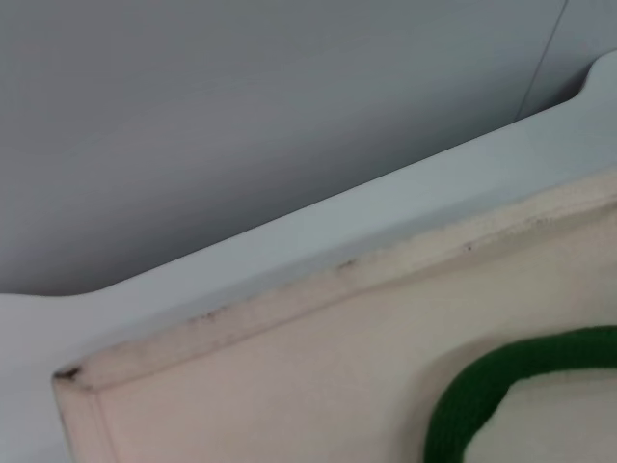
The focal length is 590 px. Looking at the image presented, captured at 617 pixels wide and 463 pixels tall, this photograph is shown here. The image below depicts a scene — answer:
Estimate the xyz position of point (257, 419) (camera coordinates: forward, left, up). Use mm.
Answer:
(187, 14, -59)

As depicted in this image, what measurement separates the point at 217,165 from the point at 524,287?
0.154 meters

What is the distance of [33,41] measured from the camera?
19.8 cm

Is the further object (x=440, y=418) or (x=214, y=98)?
(x=214, y=98)

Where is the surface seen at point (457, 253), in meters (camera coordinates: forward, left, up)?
(0.202, -0.053, -0.007)

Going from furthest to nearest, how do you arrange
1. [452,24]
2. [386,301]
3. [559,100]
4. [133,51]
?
[559,100] > [452,24] > [133,51] > [386,301]

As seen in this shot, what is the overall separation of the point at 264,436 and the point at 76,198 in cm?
13.9

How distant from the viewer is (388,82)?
308mm

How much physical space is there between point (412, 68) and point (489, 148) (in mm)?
68

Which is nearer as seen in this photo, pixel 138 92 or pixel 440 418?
pixel 440 418

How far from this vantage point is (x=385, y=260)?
19.7cm

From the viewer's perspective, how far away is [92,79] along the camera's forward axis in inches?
8.67

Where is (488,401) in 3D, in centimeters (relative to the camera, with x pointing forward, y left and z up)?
(19.7, -6.2, -5.6)

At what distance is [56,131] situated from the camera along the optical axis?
0.751 feet

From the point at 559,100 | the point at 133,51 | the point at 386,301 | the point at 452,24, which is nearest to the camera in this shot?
the point at 386,301

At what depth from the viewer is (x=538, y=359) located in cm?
20.3

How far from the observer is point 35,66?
20.5 centimetres

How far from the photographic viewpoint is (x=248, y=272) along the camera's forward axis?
0.277 meters

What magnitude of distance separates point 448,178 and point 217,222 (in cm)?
12.9

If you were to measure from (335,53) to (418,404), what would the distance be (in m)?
0.162

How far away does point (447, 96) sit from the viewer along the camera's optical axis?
0.345 m

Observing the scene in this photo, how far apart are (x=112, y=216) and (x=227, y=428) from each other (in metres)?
0.135

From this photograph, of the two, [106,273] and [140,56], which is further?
[106,273]
